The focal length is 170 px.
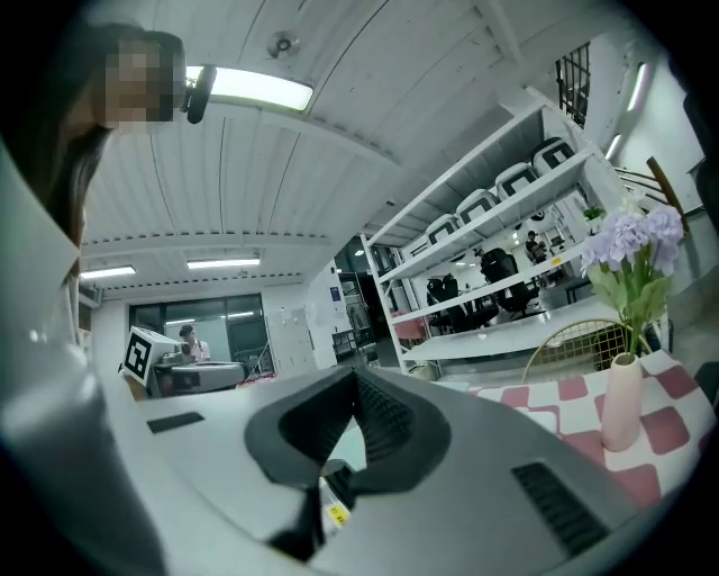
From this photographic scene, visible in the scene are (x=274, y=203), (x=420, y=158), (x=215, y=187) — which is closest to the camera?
(x=215, y=187)

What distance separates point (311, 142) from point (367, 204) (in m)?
1.332

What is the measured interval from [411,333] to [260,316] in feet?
12.365

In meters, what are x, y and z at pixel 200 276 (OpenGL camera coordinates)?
(-3.528, 0.210, -3.006)

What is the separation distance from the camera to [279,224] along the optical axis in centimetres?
251.2

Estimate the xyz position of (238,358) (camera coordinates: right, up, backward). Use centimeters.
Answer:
(-292.1, -178.1, -348.3)

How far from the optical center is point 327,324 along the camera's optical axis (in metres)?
4.465

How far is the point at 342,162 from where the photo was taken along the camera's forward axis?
179.7cm

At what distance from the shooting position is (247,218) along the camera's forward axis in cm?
214.2

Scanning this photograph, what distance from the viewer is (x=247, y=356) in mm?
3597

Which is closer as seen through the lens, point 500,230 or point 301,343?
point 500,230

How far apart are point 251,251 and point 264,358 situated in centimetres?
261.1

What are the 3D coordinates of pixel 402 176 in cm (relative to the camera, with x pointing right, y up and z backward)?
(60.1, 147.5, -202.5)

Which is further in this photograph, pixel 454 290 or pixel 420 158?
pixel 454 290

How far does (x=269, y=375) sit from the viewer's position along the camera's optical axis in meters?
3.517

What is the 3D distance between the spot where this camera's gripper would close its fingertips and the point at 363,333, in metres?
4.957

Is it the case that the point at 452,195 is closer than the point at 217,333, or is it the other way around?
the point at 452,195

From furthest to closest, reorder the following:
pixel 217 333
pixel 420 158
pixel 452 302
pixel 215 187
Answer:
1. pixel 217 333
2. pixel 420 158
3. pixel 215 187
4. pixel 452 302

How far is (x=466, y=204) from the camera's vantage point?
1091mm

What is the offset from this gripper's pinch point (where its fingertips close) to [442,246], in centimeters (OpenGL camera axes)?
(63.3, 34.1, -107.1)

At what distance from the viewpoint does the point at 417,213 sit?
147.7 centimetres

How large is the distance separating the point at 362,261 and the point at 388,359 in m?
3.571

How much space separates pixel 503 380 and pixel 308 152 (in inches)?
116.17

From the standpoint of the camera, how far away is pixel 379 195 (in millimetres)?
2399

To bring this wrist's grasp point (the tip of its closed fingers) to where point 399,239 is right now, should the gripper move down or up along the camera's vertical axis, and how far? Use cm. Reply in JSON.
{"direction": "up", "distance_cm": 59.7}

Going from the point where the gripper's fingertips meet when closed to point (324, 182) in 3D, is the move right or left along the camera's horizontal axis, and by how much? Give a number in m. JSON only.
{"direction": "left", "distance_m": 0.440}

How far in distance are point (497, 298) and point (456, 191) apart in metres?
1.634
